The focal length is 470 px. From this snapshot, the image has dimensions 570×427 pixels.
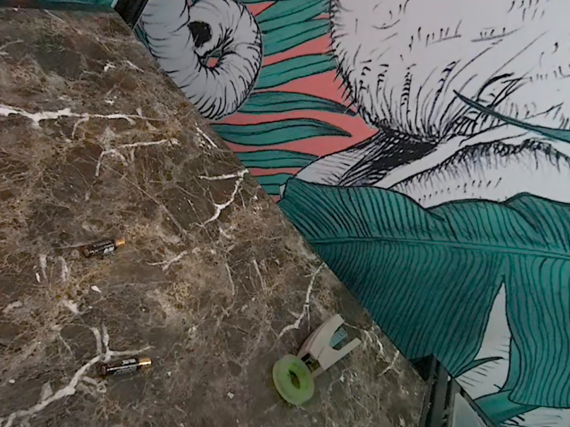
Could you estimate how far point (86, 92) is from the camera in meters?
0.575

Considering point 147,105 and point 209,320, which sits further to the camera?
point 147,105

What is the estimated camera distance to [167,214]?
21.28 inches

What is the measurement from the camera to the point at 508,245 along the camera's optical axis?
0.697m

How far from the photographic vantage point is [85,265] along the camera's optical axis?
419mm

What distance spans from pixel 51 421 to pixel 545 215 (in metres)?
0.639

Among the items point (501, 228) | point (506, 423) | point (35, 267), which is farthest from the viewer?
point (506, 423)

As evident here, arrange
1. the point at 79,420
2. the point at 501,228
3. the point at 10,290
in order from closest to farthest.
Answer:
the point at 79,420 < the point at 10,290 < the point at 501,228

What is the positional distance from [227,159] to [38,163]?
296 mm

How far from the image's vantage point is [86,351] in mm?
368

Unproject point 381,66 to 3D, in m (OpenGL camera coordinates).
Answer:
(0.131, 0.185, -0.700)

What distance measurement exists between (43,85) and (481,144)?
0.552 meters

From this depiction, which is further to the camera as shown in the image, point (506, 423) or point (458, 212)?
point (506, 423)

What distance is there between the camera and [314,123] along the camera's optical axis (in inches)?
29.74

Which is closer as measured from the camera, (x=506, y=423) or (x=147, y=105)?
(x=147, y=105)

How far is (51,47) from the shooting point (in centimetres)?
57.7

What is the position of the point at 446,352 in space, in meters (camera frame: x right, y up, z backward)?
(0.260, -0.215, -0.771)

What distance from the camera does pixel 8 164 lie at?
43.0 centimetres

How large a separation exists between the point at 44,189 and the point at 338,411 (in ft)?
1.269

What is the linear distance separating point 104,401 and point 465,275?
56.0cm

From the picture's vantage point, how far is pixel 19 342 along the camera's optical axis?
1.099ft

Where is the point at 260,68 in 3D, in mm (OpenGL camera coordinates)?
(-41, 204, -764)

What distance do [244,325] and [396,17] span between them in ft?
1.423
